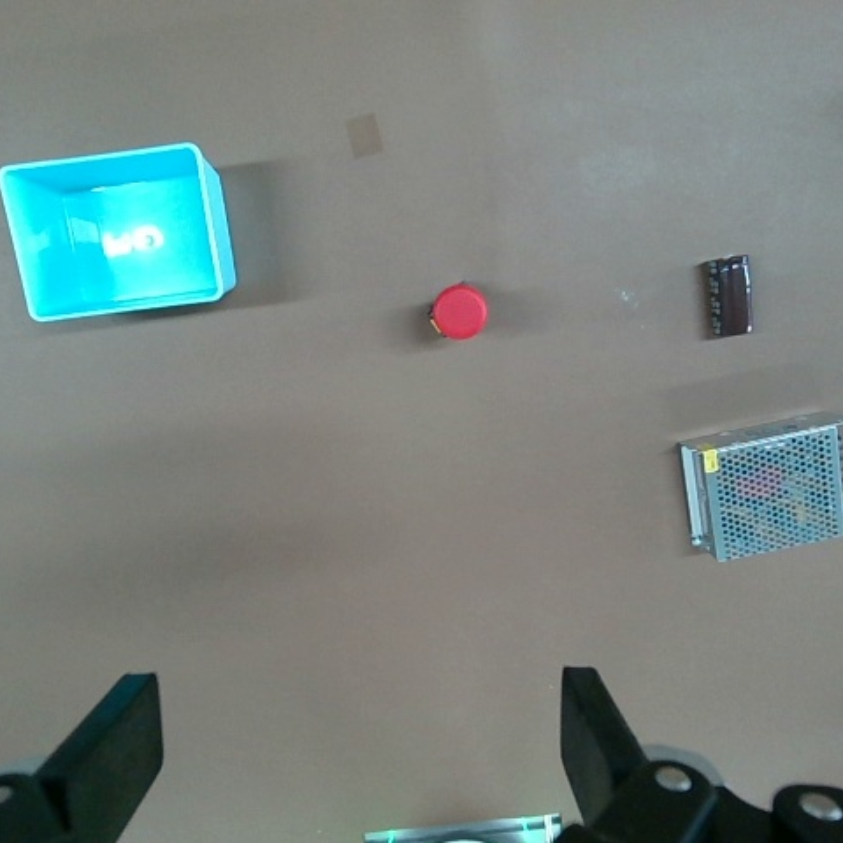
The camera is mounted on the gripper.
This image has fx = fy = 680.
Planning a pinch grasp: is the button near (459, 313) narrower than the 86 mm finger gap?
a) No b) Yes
b) Yes
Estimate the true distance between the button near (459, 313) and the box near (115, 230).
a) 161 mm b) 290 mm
b) 290 mm
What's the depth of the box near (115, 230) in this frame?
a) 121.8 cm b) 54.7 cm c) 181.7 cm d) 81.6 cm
b) 54.7 cm
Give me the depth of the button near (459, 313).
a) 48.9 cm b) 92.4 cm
a) 48.9 cm
